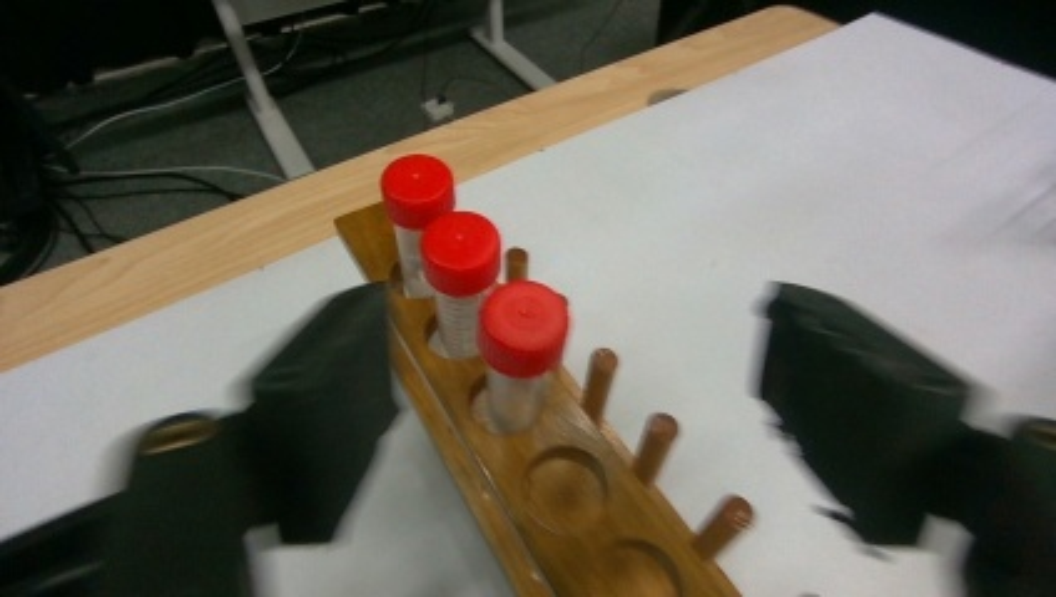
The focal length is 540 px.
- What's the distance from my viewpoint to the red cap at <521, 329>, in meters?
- 0.119 m
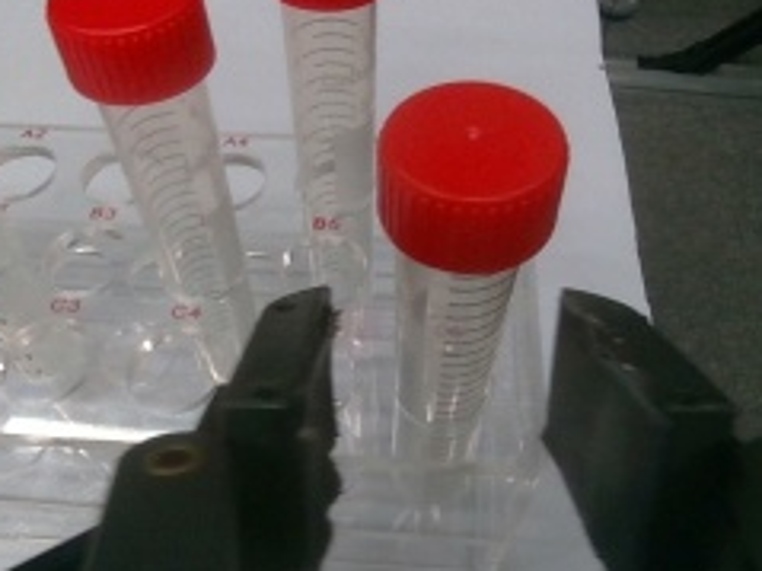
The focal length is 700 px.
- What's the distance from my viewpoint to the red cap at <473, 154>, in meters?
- 0.074 m
